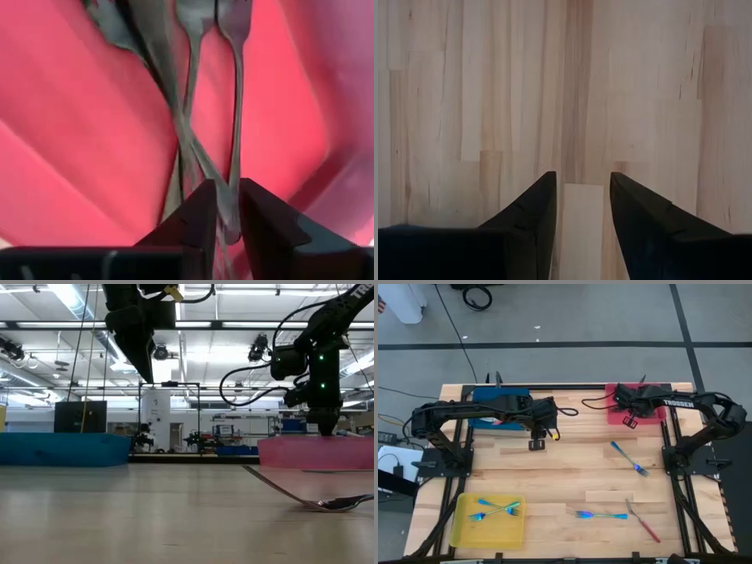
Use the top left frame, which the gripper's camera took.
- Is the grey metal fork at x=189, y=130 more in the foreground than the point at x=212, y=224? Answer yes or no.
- No
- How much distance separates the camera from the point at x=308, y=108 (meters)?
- Around 0.207m
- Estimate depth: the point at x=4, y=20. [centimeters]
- Around 12.0cm
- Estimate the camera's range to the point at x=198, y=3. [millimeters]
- Around 149mm
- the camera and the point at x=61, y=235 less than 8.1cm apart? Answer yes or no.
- No
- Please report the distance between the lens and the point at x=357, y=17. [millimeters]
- Around 147mm
